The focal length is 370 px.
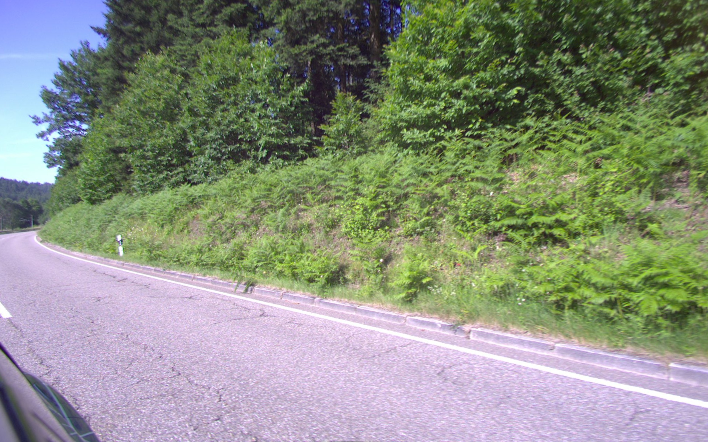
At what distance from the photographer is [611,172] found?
5794 millimetres

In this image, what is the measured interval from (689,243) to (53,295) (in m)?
12.2

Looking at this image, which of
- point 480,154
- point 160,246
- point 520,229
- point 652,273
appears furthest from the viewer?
point 160,246

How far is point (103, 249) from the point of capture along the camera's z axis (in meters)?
19.5

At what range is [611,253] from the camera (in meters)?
4.96

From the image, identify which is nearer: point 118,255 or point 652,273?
point 652,273

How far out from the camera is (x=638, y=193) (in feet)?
17.3

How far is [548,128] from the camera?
311 inches

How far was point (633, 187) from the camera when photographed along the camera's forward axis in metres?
6.21

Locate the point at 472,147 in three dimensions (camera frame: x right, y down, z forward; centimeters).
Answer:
(281, -159, 833)

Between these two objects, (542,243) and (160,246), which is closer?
(542,243)

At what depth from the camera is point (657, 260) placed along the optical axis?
4033 mm

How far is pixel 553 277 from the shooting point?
4.98 meters

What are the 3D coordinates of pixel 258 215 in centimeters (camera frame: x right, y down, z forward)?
(-292, -14, 1189)

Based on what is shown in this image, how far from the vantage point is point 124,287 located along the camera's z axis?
33.2ft

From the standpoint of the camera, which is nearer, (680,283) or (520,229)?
(680,283)

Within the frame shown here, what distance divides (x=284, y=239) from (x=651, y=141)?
7.42m

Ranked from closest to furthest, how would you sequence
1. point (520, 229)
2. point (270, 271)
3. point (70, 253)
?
point (520, 229), point (270, 271), point (70, 253)

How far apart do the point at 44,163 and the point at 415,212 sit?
2308 inches

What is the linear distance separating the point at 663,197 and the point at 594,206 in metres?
0.84

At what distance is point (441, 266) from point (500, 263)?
3.18ft

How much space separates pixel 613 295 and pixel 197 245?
38.4ft

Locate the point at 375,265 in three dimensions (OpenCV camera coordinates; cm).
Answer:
(52, 85, 699)
